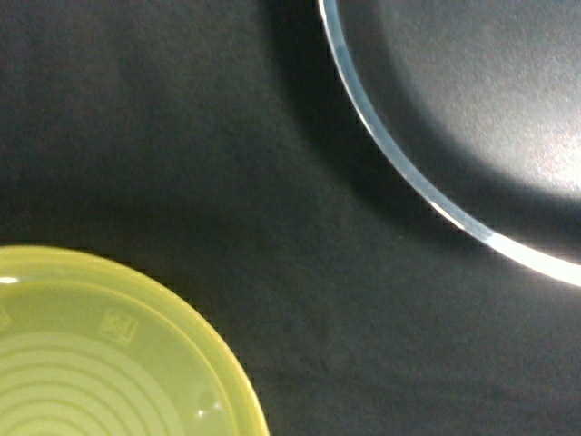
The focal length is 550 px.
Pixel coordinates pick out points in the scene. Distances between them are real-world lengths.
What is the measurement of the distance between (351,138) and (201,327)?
95 mm

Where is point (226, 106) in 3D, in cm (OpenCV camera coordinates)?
(-2.6, -4.6, 22.4)

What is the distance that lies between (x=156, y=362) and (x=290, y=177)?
0.302ft

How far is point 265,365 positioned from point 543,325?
0.11 metres

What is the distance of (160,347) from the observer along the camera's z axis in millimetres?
222

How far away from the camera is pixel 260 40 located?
0.733 ft

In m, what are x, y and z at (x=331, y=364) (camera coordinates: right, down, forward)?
(0.016, 0.059, 0.224)

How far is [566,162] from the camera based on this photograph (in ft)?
0.72

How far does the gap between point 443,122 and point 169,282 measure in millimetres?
127

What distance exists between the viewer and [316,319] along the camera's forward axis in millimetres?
224

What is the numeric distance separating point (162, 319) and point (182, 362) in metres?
0.02

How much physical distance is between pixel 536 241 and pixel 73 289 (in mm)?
180

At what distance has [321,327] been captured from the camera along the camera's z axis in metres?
0.22

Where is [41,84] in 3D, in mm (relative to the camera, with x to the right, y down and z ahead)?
(-101, -54, 225)

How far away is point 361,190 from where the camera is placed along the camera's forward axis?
0.22 m

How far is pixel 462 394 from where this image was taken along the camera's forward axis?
22.2cm

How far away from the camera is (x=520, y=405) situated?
0.22 m

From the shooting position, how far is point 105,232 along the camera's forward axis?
22.5 cm
